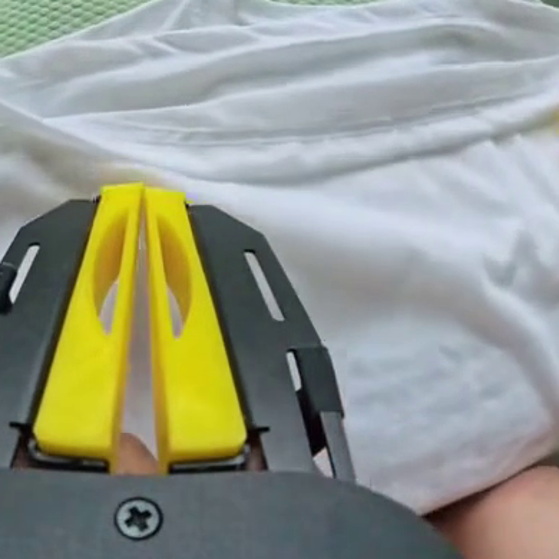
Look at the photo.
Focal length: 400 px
quick check: point x=346, y=20 or point x=95, y=49 closer to cam? Answer: point x=95, y=49
quick check: point x=134, y=39 or point x=392, y=69 closer to cam? Answer: point x=134, y=39
please estimate depth for point x=389, y=326
Measure in centimeters. Answer: 24.2 cm
What's the depth to point x=347, y=258, in centimeters? Answer: 23.6 cm
